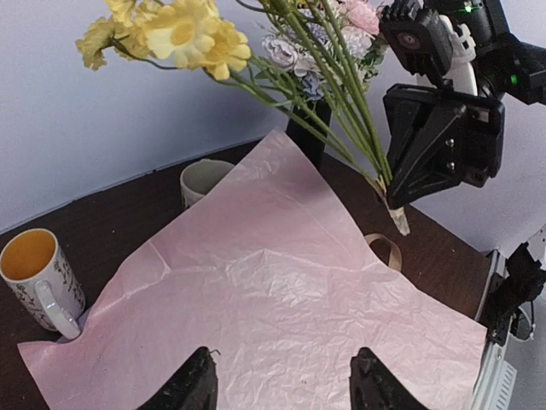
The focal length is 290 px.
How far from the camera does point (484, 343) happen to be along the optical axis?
1.240 feet

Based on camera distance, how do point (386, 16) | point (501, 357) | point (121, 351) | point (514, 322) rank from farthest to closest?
point (514, 322)
point (501, 357)
point (121, 351)
point (386, 16)

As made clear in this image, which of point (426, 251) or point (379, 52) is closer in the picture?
point (379, 52)

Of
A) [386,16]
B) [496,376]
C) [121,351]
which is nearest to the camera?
[386,16]

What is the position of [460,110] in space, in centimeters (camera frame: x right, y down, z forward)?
(12.3, -7.0, 16.0)

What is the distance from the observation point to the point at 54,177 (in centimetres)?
45.6

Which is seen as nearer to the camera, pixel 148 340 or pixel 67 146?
pixel 148 340

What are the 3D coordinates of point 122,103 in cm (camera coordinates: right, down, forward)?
(-32.2, -22.4, 49.7)

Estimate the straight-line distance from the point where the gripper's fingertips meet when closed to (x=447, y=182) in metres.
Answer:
0.17

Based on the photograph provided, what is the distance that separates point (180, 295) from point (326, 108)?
16.34 inches

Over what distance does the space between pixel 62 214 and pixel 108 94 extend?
255 millimetres

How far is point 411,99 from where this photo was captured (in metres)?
0.19

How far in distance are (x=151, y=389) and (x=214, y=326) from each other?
12.2cm

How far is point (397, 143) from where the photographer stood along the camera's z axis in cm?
18.5

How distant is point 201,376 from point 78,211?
551 millimetres

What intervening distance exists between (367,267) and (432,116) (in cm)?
35.1

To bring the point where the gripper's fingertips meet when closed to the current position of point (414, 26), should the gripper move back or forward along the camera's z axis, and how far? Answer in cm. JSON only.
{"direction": "forward", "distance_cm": 3.9}

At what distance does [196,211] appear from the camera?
1.200ft

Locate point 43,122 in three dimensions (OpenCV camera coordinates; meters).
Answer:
(-0.438, -0.169, 0.390)

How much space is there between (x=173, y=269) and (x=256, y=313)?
0.468ft

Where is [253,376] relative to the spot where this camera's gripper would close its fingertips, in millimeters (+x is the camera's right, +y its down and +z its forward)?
(-33, 148, 223)

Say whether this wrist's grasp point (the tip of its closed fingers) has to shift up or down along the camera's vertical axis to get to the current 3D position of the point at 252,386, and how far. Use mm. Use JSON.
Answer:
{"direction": "down", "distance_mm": 157}

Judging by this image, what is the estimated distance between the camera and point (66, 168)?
1.542 feet

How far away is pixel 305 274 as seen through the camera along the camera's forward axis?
445 millimetres

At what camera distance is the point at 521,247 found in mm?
392

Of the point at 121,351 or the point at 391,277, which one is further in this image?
the point at 391,277

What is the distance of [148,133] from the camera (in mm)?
580
